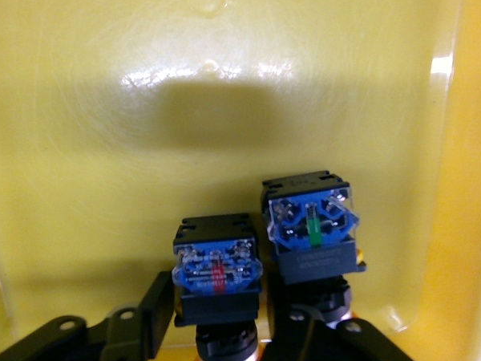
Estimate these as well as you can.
> Nudge the red strip near (216,272) a little leftward in the picture: are the green strip near (312,231) and the red strip near (216,272) then closer together or further apart?
A. closer together
B. further apart
B.
> If the green strip near (312,231) and the red strip near (216,272) swapped places, which one would move leftward in the picture, the red strip near (216,272) or the green strip near (312,231)?
A. the red strip
B. the green strip
B.
